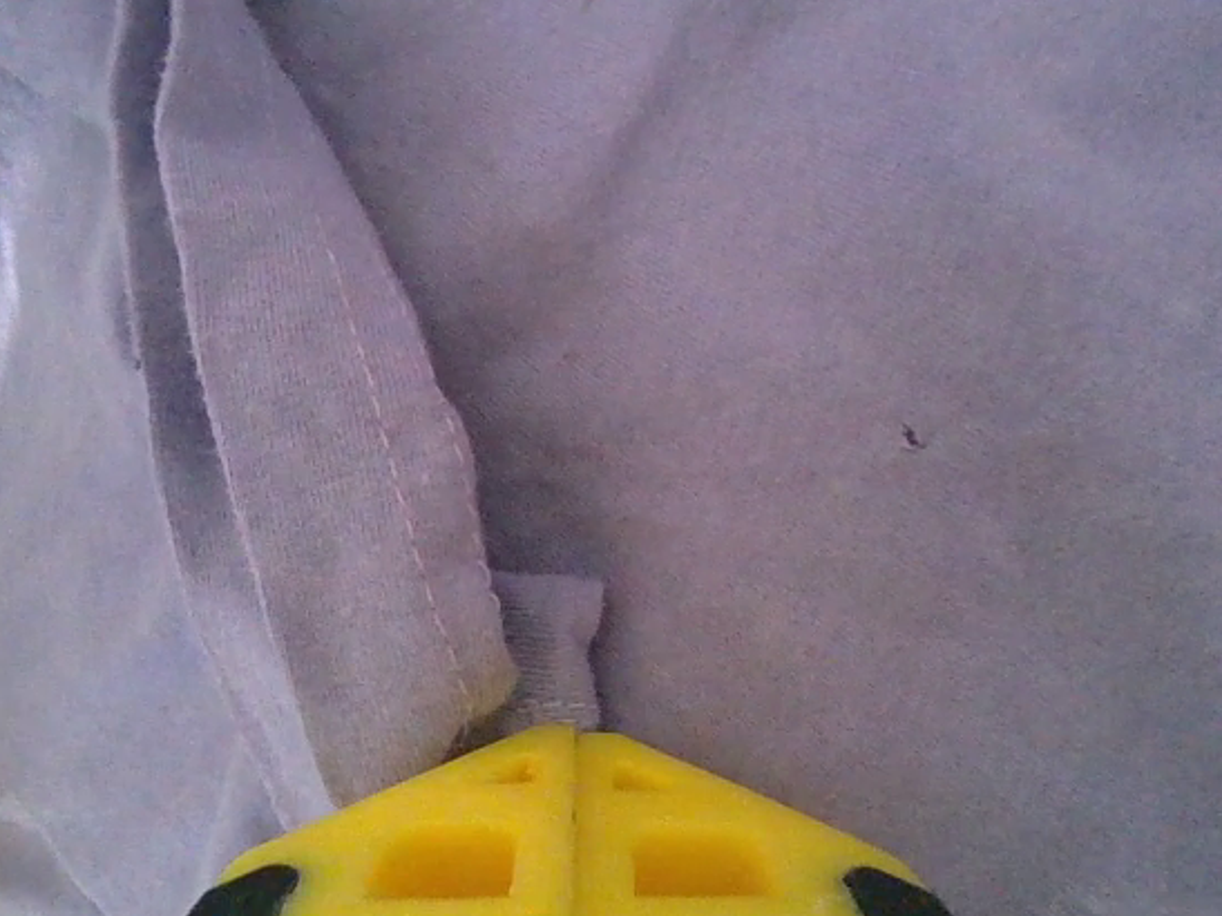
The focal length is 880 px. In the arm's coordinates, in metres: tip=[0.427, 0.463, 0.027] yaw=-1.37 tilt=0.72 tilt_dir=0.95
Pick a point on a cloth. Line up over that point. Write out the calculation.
Cloth: at (816, 242)
Where the gripper would land: (604, 762)
Gap right in the image ≈ 0.025 m
Gap up in the image ≈ 0.055 m
Image right, in the arm's axes = (cos(yaw), sin(yaw)) = (cos(-1.37), sin(-1.37)) = (0.199, -0.980)
Image up, in the arm's axes = (-sin(yaw), cos(yaw)) = (0.980, 0.199)
Move = gap right * image right + gap up * image up = 0.025 * (0.199, -0.980) + 0.055 * (0.980, 0.199) = (0.059, -0.014) m
Goal = tip + move = (0.427, 0.463) + (0.059, -0.014) = (0.486, 0.449) m
Length of the move = sqrt(0.059^2 + (-0.014)^2) = 0.061 m
Lined up before moving (within 0.02 m)? 0.061 >= 0.02, so no
